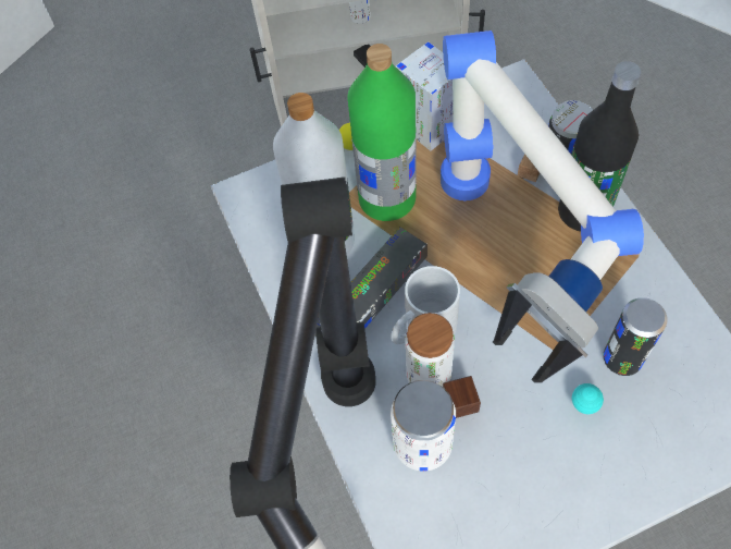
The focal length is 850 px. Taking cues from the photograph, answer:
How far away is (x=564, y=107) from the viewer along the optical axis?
1242mm

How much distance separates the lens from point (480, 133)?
46.75 inches

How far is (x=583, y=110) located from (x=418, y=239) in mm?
305

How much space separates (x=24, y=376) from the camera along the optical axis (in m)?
2.018

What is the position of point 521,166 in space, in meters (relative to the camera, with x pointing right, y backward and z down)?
(0.234, -1.279, -0.162)

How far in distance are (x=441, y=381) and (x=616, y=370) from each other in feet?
0.772

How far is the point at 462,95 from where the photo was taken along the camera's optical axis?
113.8 centimetres

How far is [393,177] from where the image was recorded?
118.1 cm

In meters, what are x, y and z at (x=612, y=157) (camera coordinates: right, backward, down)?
(0.316, -1.091, -0.149)

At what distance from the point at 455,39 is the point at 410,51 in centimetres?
137.6

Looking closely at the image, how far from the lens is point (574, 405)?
1.105m

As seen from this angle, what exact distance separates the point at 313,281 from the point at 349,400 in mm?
365

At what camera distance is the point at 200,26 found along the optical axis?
2.535 m

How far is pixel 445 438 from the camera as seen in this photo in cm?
100.1

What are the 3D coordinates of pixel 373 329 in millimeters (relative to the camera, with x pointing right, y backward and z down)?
(11, -1195, 77)

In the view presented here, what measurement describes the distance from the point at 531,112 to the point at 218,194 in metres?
0.508

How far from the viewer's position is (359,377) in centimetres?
110.8

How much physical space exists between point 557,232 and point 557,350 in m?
0.285
